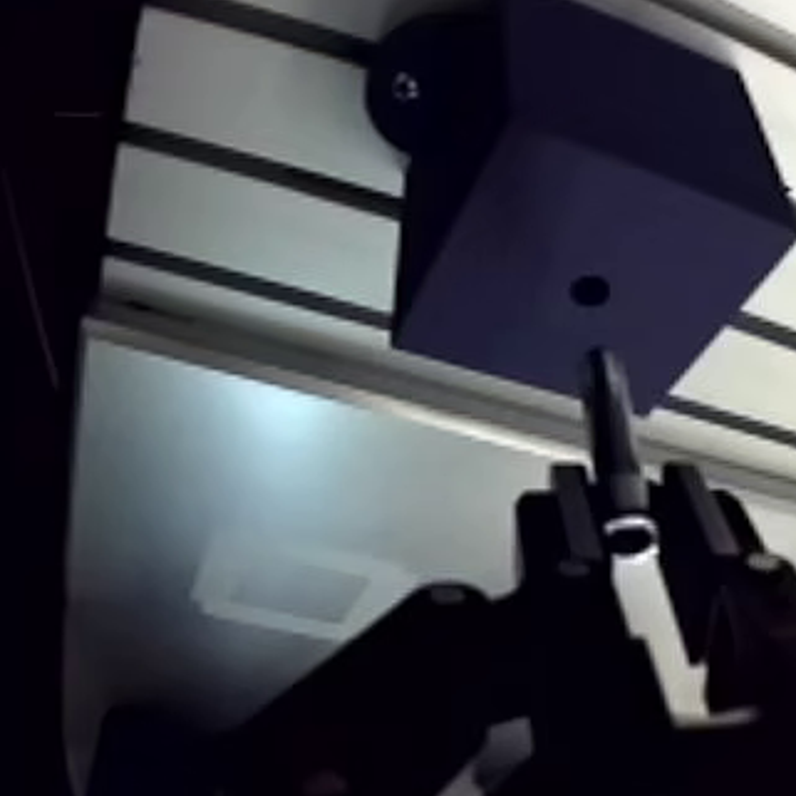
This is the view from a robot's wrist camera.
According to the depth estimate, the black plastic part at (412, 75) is 24.3 cm from the camera.
